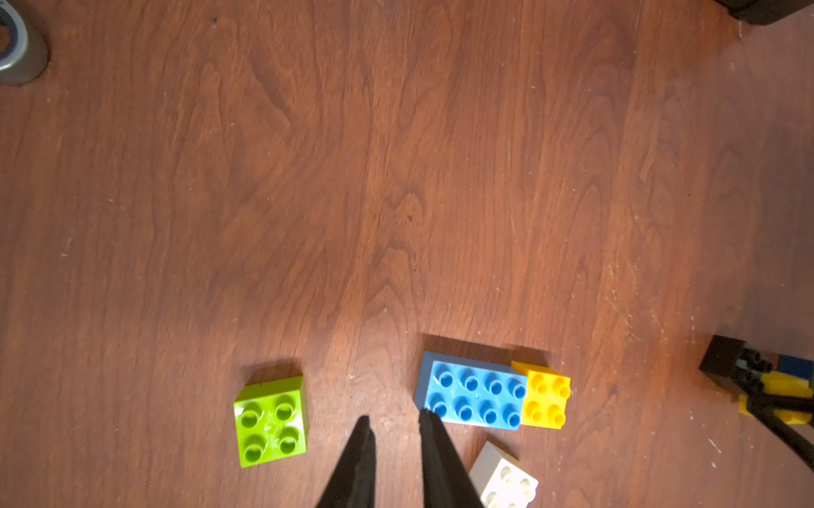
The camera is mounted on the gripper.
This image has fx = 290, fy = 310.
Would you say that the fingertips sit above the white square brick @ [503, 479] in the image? Yes.
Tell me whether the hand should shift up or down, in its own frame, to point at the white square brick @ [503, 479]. Down.
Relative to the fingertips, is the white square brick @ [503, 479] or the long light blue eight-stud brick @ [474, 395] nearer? The long light blue eight-stud brick.
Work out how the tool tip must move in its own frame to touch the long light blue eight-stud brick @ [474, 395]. 4.1 cm right, 5.4 cm down and 5.2 cm forward.
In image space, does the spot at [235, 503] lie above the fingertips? No.
